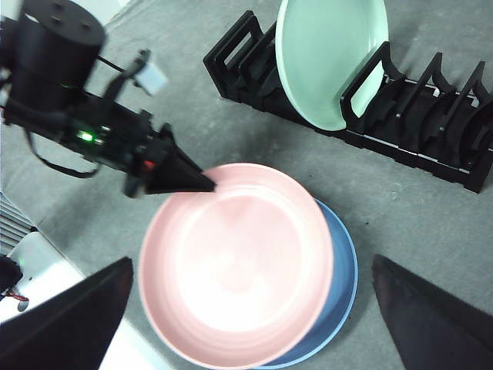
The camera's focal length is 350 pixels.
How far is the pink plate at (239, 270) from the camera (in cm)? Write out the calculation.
Actual span ≈ 22.3 cm
Edges: (139, 266), (357, 266)
Apparent span = 357 - 139 = 218 px
Depth = focal length × actual span / apparent span = 350 × 22.3 / 218 = 35.8 cm
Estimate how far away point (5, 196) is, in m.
0.625
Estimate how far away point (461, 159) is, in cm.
38.2
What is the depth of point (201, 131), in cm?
56.0
